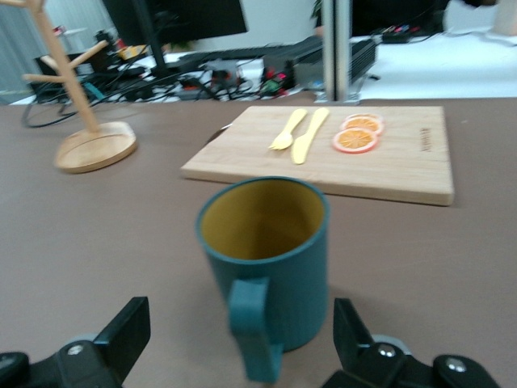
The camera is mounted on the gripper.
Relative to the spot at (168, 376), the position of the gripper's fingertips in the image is higher.
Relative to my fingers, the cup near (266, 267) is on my right.
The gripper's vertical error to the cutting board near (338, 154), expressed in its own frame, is 3.8 inches up.
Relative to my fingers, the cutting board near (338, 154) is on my right.
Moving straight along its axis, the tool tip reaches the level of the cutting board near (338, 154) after 9.6 inches.
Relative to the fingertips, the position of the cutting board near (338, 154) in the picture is higher.
